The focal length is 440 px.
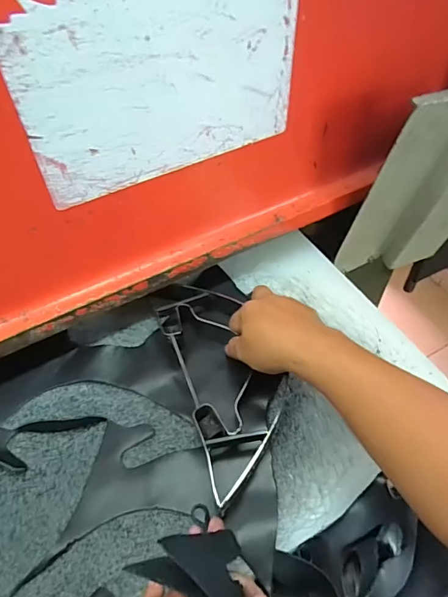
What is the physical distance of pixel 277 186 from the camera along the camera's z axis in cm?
53.1

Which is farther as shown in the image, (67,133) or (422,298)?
(422,298)

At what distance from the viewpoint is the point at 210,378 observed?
0.482 meters

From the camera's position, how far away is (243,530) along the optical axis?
0.375m

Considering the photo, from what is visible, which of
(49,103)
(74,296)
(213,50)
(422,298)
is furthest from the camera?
(422,298)

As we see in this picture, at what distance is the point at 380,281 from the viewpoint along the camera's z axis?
0.853 m

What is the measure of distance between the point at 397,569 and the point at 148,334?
0.333m

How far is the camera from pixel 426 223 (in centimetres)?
59.7

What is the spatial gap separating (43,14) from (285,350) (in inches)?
11.86

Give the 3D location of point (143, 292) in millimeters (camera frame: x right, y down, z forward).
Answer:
(-88, -6, 482)

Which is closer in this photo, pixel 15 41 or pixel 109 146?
pixel 15 41

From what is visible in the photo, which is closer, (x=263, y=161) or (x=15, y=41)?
(x=15, y=41)

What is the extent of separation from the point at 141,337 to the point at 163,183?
176mm

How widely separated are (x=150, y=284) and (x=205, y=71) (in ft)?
0.713

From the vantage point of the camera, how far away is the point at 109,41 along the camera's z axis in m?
0.319

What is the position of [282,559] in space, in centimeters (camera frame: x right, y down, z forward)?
(4.9, 21.9, 37.0)

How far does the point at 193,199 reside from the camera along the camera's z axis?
0.496m

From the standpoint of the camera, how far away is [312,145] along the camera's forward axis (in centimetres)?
51.0

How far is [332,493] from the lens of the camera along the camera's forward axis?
0.398 m

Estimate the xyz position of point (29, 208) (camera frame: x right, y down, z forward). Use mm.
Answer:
(-165, -76, 373)

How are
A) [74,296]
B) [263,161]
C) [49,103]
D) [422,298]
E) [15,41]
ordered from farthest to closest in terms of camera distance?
[422,298]
[263,161]
[74,296]
[49,103]
[15,41]

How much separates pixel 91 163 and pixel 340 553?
40.1cm

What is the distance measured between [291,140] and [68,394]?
372mm
